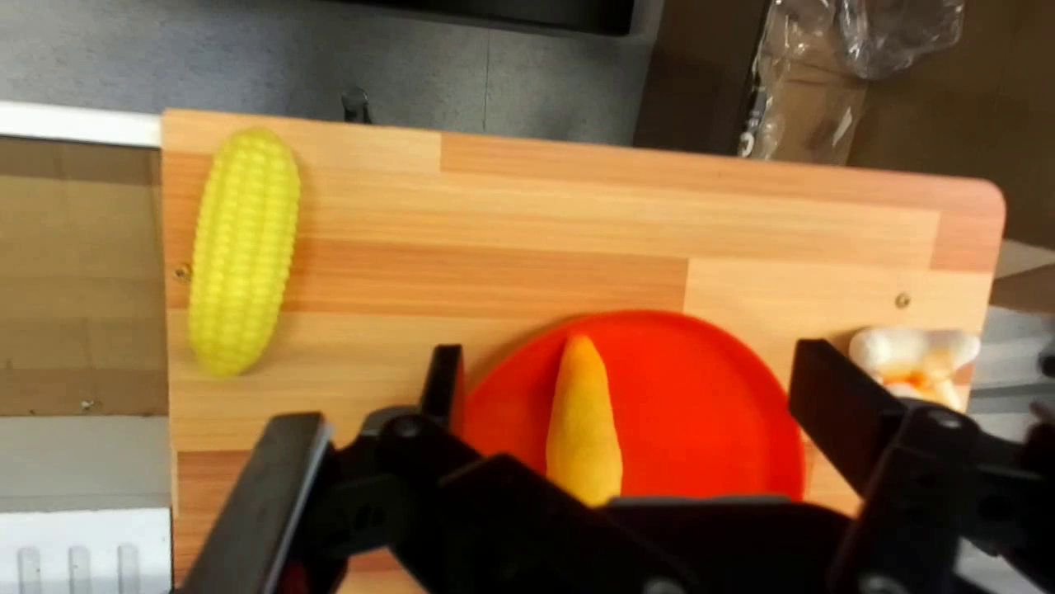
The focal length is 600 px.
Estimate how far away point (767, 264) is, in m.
0.287
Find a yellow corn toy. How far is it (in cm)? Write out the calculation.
Location: (243, 252)
Endpoints: (223, 376), (261, 128)
Apparent size = sqrt((261 - 223)**2 + (376 - 128)**2) = 251 px
True size ~ 9.4 cm
Distance from the camera = focal length * true size / apparent size = 600 * 9.4 / 251 = 22.5 cm
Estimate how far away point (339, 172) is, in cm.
24.3
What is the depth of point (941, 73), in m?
0.812
